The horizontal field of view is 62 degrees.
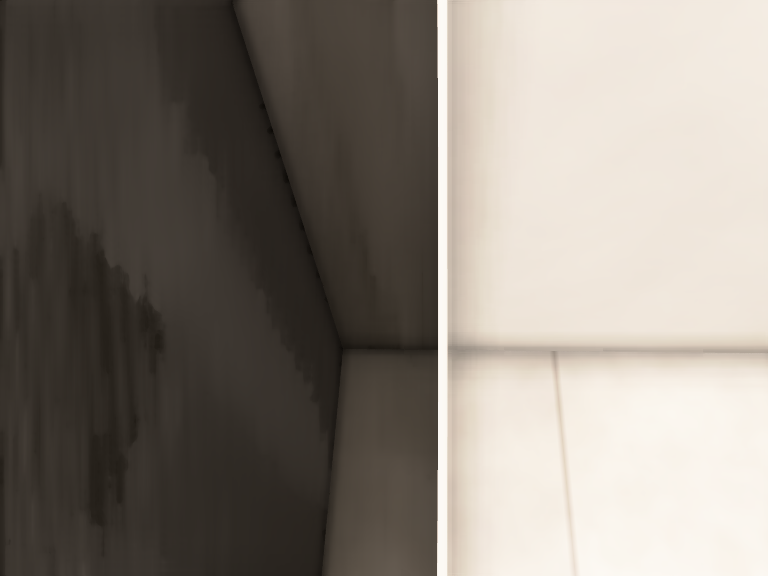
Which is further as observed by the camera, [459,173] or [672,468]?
[672,468]

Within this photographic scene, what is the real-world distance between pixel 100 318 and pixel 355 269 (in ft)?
1.02

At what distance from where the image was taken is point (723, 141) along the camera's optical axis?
0.35 metres

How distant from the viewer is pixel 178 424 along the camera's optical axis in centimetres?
23.7

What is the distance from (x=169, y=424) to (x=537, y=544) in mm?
374

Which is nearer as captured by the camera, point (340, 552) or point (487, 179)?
point (487, 179)

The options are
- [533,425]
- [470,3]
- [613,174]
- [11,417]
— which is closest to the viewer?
[11,417]

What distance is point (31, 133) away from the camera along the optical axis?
153mm

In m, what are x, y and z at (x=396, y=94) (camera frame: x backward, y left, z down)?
(-0.338, -0.007, -0.103)

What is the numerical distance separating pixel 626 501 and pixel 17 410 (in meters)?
0.49

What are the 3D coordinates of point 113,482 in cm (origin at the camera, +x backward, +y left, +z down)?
(-19.1, 8.2, 5.9)

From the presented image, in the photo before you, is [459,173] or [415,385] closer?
[459,173]

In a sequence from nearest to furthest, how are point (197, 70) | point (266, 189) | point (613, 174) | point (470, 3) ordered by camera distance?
point (197, 70), point (470, 3), point (266, 189), point (613, 174)

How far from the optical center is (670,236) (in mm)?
432

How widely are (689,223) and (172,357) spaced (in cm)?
34.3

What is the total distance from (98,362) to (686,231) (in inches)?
14.95

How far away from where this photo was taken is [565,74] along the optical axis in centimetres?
32.1

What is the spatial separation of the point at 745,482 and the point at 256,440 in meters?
0.41

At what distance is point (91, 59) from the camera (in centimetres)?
17.9

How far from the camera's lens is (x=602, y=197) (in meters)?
0.40

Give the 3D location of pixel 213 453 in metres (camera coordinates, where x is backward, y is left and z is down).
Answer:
(-0.273, 0.073, 0.071)

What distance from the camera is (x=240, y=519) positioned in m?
0.31

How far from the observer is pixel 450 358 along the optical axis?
1.953 ft
